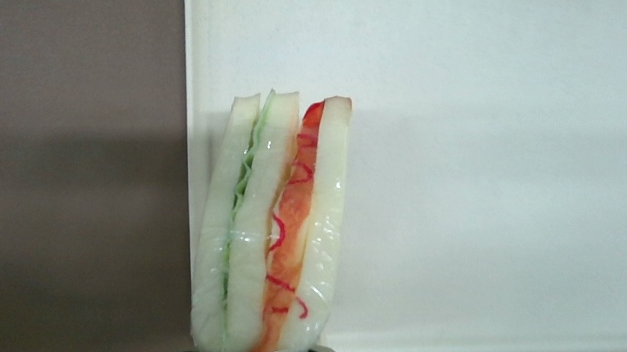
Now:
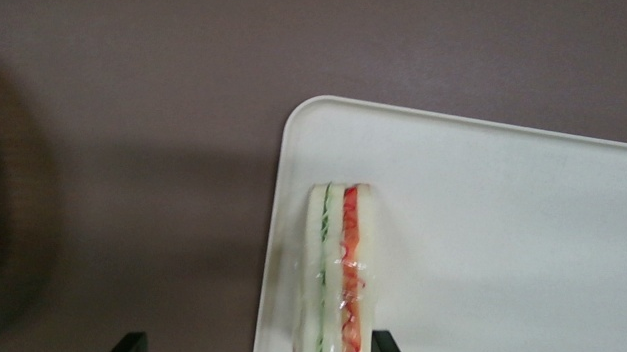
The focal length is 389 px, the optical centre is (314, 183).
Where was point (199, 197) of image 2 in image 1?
[73, 114]
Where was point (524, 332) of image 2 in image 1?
[546, 245]
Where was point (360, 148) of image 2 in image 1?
[305, 9]
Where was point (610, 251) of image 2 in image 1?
out of view
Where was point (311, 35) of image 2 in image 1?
out of view
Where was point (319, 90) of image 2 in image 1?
out of view
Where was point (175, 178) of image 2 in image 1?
[28, 88]
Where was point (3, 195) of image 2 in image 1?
out of view
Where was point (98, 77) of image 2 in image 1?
out of view
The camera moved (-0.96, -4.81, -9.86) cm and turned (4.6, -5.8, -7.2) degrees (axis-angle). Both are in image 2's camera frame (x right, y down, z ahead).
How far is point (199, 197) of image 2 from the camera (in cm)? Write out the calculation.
Same point in image 1: (73, 114)
Lens distortion: small
With the camera's turn undone = (73, 114) rotated by (-4.6, 5.8, 7.2) degrees = (135, 123)
Disparity in y = 123 − 197 = -74 px
Pixels from centre = 123 − 183 = -60 px
Depth = (focal length × move down − pixels from centre × move ahead) ÷ disparity = (389 × (-4.81) − (-60) × (-9.86)) ÷ (-74) = (-1871.09 − 591.6) ÷ (-74) = -2462.69 ÷ (-74) = 33.3 cm
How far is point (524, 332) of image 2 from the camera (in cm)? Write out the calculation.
Same point in image 1: (546, 245)
Lens distortion: small
With the camera's turn undone = (546, 245) rotated by (-4.6, 5.8, 7.2) degrees = (596, 317)
Disparity in x = 596 − 524 = 72 px
Pixels from centre = 596 − 314 = 282 px
Depth = (focal length × move right − pixels from centre × move ahead) ÷ disparity = (389 × (-0.96) − 282 × (-9.86)) ÷ 72 = (-373.44 − (-2780.52)) ÷ 72 = 2407.08 ÷ 72 = 33.4 cm
